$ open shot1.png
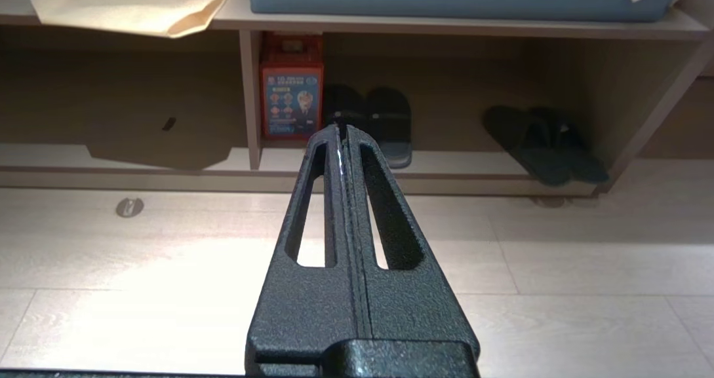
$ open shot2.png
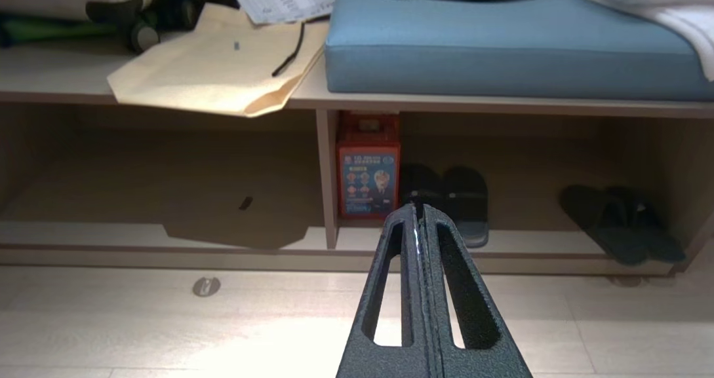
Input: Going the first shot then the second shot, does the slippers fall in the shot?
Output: yes
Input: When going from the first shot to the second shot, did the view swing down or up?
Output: up
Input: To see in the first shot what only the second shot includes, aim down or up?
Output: up
